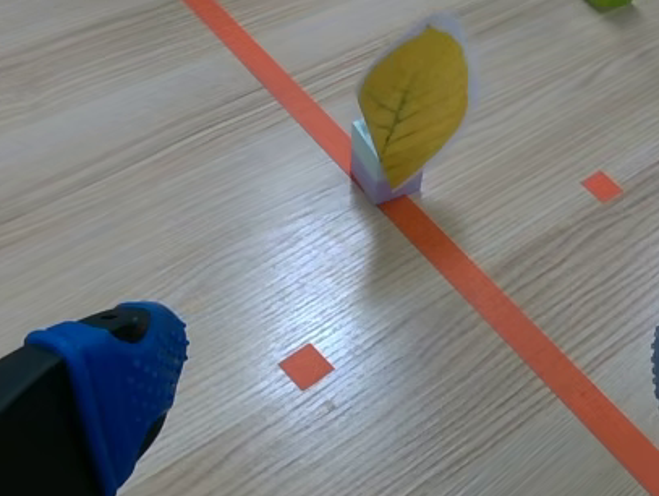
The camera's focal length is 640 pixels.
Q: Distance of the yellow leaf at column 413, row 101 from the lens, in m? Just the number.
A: 0.319
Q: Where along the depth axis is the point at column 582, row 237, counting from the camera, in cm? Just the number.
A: 36.2
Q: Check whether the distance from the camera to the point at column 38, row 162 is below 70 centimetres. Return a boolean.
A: True
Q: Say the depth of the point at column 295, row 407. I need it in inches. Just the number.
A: 11.9
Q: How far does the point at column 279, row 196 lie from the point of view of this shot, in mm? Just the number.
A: 379
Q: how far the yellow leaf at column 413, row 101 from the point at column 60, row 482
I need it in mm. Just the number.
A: 267
